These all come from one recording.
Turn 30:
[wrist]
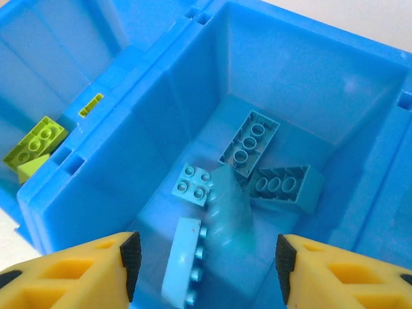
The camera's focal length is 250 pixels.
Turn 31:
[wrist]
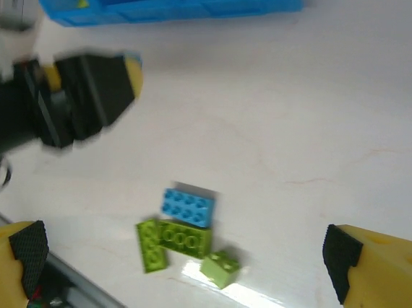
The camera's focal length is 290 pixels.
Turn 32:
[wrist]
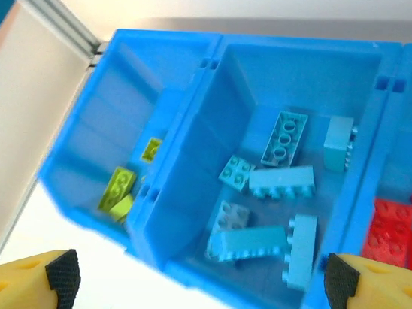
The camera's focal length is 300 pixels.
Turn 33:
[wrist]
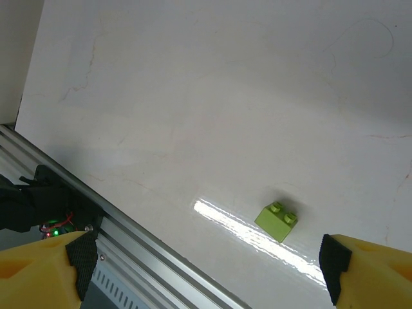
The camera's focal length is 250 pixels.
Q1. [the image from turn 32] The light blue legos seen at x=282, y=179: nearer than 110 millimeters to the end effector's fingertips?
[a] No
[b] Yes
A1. a

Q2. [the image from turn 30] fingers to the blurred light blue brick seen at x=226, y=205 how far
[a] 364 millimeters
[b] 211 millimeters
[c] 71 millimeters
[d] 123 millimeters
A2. d

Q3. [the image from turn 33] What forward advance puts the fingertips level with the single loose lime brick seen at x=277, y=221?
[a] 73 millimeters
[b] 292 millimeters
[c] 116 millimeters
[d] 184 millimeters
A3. c

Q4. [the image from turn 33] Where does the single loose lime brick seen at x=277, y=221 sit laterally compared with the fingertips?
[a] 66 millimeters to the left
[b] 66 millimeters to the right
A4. b

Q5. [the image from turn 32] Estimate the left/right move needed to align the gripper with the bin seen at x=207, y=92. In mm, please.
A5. 5 millimeters to the right.

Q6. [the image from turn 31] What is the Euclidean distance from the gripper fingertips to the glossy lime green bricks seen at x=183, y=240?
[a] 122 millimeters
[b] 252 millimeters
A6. b

